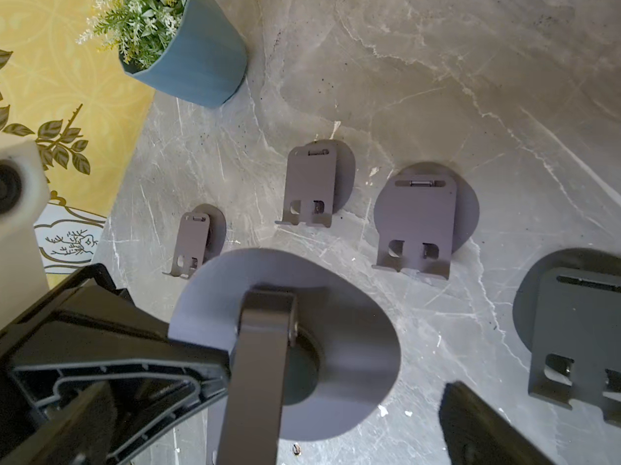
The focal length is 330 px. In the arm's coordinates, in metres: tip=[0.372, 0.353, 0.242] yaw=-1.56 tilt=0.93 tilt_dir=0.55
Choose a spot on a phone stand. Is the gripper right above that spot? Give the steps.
Phone stand: at (351, 323)
Spot straight below the gripper: (272, 402)
Offset right in the image ≈ 0.015 m
Offset up in the image ≈ 0.021 m
Image right, in the arm's axes = (cos(yaw), sin(yaw)) = (cos(-1.56), sin(-1.56)) = (0.011, -1.000)
Image up, in the arm's axes = (-sin(yaw), cos(yaw)) = (1.000, 0.011)
Move = offset right × image right + offset up × image up = 0.015 × (0.011, -1.000) + 0.021 × (1.000, 0.011) = (0.021, -0.015) m
Goal = tip + move = (0.372, 0.353) + (0.021, -0.015) = (0.393, 0.338) m
Length of the move = √(0.021² + (-0.015)²) = 0.026 m
Lined up (within 0.02 m)? 0.026 ≥ 0.02, so no
